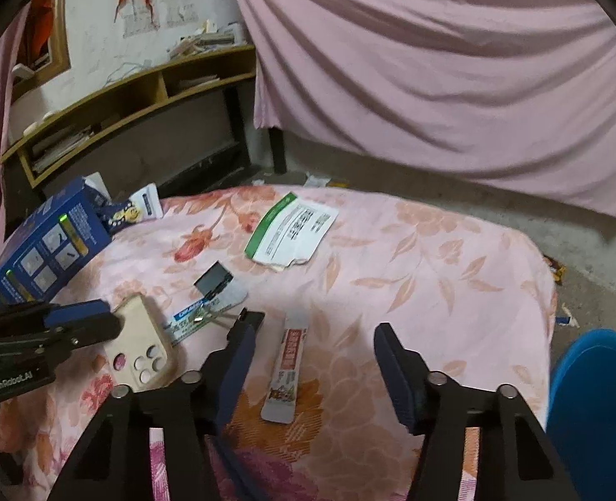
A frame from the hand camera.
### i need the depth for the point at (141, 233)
0.235 metres

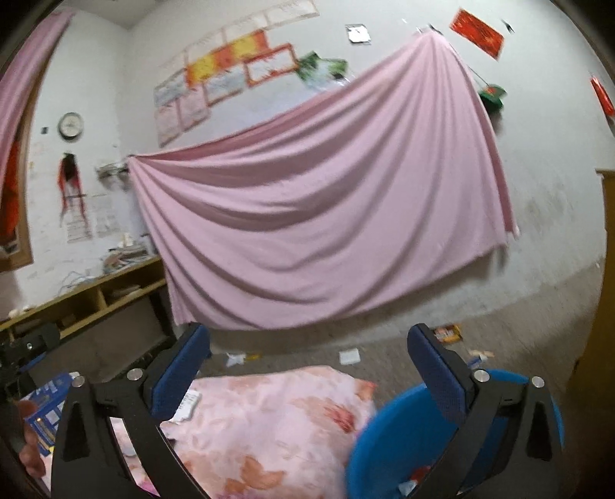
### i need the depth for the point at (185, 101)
1.050 metres

